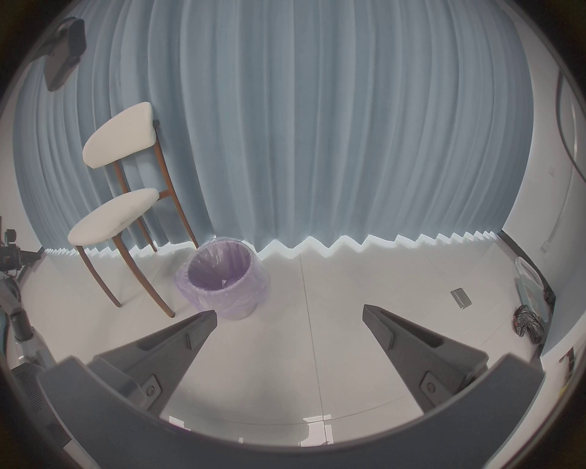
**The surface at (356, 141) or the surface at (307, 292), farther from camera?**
the surface at (307, 292)

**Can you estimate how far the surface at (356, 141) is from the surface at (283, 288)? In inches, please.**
27 in

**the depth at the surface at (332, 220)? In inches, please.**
29 in

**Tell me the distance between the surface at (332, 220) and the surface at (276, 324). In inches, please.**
20 in

